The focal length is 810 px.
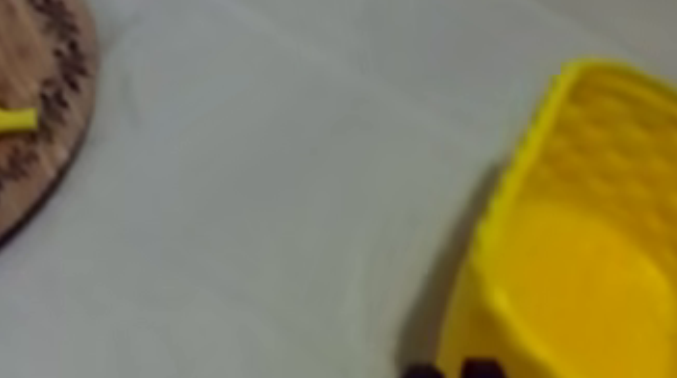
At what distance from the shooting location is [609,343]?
15.51 inches

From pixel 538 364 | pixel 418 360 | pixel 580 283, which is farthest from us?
pixel 580 283

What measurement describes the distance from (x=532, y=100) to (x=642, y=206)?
0.114 meters

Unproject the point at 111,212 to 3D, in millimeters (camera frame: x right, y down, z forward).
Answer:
(-106, 11, 364)

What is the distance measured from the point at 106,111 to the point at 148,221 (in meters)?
0.068

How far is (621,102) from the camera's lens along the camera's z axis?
0.387m

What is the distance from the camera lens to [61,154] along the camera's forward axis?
0.358 m

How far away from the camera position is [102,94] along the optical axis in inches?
15.92

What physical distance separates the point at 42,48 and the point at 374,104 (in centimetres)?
18.9

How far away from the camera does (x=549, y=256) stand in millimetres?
416

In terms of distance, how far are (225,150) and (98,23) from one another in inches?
4.35

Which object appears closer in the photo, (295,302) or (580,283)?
(295,302)

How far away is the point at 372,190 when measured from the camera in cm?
41.9

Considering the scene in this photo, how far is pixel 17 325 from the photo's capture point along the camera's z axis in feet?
1.041

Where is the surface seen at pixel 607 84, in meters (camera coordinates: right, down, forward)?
(0.131, -0.052, 0.379)

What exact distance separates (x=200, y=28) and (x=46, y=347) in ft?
0.703

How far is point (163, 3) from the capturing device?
1.513ft

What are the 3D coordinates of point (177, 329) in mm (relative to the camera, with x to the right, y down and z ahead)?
(-70, 59, 339)

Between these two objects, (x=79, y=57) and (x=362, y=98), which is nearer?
(x=79, y=57)

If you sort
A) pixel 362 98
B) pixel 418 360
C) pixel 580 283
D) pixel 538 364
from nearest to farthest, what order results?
pixel 538 364 → pixel 418 360 → pixel 580 283 → pixel 362 98

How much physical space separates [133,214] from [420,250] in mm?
143

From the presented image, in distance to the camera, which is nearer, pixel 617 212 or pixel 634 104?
pixel 634 104

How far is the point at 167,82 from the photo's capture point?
425 mm
